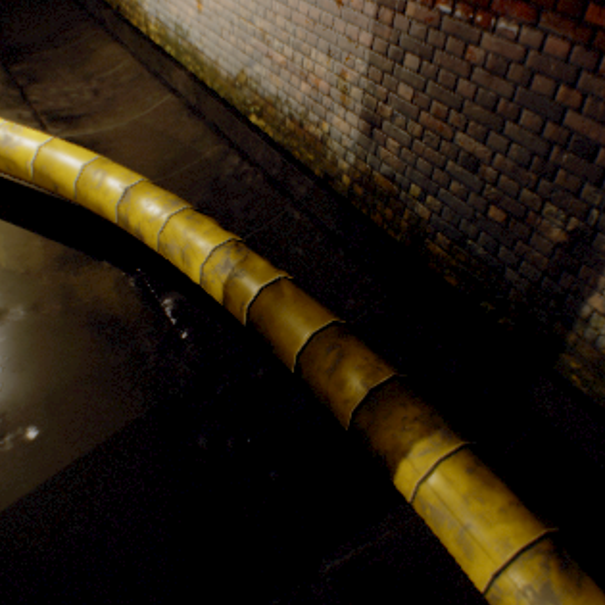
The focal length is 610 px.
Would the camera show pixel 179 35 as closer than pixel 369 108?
No

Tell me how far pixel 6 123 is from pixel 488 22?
376 cm

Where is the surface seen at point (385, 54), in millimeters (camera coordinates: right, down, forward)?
(525, -1596, 3869)

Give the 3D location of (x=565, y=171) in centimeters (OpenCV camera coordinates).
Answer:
(129, -65, 302)

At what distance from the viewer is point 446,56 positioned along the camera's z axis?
3448 millimetres

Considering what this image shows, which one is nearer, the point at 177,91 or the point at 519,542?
the point at 519,542

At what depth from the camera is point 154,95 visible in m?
6.59

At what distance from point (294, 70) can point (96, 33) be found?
4.53 m

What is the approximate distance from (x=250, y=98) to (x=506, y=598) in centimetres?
443

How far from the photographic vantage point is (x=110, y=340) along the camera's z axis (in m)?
4.12

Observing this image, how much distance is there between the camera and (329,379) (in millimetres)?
3239

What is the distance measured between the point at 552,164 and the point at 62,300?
3.31 metres

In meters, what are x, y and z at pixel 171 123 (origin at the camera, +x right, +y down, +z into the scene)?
(-1.34, -1.84, 6.16)

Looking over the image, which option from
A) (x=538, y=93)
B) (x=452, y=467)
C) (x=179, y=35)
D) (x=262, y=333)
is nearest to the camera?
(x=452, y=467)

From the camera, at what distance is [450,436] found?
289 centimetres

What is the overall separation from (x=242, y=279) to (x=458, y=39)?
72.1 inches

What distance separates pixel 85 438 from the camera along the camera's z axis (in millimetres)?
3488

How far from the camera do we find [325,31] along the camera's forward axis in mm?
4320

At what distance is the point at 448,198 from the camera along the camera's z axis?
12.3 feet

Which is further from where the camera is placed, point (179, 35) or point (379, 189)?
point (179, 35)

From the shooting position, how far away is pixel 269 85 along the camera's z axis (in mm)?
5147

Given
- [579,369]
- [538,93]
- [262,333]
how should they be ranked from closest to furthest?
[538,93] → [579,369] → [262,333]

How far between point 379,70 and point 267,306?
174 centimetres
